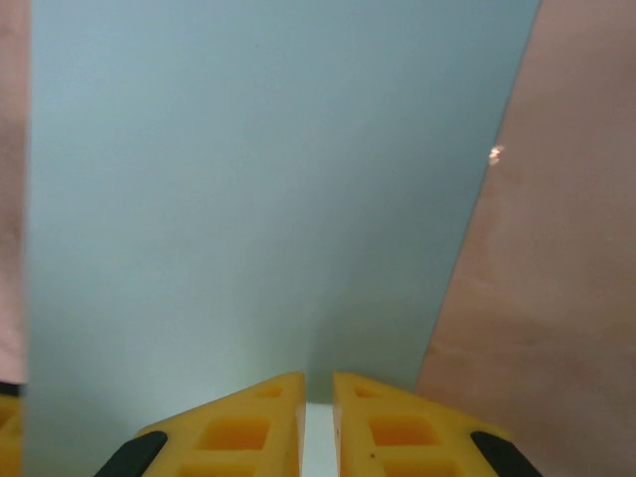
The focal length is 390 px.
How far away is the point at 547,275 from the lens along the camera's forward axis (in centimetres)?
6.8

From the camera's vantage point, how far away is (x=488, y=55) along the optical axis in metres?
0.063

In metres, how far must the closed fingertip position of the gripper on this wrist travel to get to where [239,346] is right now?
0.028

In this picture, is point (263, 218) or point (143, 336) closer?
point (263, 218)

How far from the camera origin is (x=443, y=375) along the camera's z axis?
0.082m

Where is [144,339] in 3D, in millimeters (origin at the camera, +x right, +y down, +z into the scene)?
(-58, 32, 129)

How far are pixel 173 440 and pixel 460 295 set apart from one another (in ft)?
0.186

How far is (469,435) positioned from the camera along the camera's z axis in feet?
0.204

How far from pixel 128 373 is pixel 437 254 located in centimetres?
11.9

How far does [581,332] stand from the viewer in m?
0.067

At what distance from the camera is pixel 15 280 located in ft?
0.560

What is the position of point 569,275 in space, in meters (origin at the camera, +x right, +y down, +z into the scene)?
(0.043, 0.006, 0.066)

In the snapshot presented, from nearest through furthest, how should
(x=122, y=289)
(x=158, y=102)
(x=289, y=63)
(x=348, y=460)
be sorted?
1. (x=348, y=460)
2. (x=289, y=63)
3. (x=158, y=102)
4. (x=122, y=289)

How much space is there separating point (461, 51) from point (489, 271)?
0.039 m

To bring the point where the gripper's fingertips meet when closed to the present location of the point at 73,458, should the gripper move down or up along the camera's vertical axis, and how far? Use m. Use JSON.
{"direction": "down", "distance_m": 0.037}

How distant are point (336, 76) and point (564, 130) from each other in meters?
0.041

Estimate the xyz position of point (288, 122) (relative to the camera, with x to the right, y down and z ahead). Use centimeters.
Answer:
(-0.6, -2.6, 8.4)

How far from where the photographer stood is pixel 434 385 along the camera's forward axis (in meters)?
0.083

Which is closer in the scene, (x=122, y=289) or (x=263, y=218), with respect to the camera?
(x=263, y=218)

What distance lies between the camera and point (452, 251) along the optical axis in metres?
0.074

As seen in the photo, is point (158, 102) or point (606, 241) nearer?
point (606, 241)

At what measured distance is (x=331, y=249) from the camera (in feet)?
0.286

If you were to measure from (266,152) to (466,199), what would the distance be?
0.044 meters

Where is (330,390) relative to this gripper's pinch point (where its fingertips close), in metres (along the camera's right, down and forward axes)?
(0.002, 0.001, 0.004)

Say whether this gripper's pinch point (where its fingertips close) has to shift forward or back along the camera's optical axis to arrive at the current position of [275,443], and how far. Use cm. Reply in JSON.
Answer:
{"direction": "back", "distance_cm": 3.3}

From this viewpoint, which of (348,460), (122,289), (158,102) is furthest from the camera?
(122,289)

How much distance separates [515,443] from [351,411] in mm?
36
